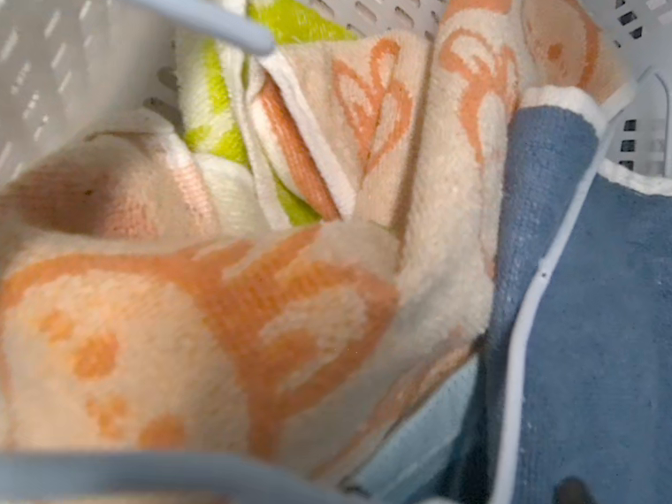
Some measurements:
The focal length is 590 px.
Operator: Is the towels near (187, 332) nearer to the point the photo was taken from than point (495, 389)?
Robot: Yes.
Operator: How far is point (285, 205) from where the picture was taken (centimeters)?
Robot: 17.5 centimeters.
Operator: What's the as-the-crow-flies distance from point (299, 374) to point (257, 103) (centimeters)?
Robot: 9.4 centimeters.
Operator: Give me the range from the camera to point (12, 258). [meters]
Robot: 0.113 meters.
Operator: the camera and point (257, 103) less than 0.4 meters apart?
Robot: Yes.
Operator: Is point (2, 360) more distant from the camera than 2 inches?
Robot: Yes.
